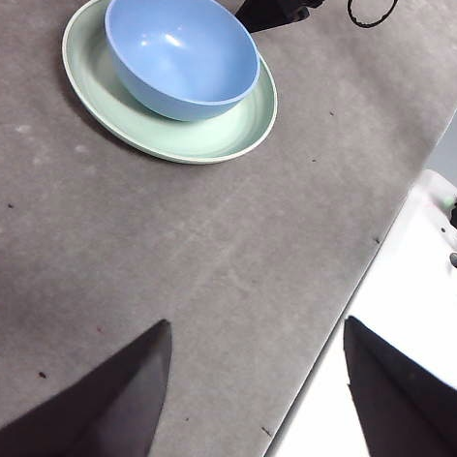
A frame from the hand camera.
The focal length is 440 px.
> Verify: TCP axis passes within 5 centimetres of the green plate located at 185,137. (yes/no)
no
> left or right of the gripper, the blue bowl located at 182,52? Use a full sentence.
From the hand's current position, the blue bowl located at 182,52 is to the left.
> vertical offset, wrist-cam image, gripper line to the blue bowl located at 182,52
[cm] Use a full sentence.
In the wrist camera image, the vertical offset of the blue bowl located at 182,52 from the gripper's pointing line is 7.8 centimetres up.
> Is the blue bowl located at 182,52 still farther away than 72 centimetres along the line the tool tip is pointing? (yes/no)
no
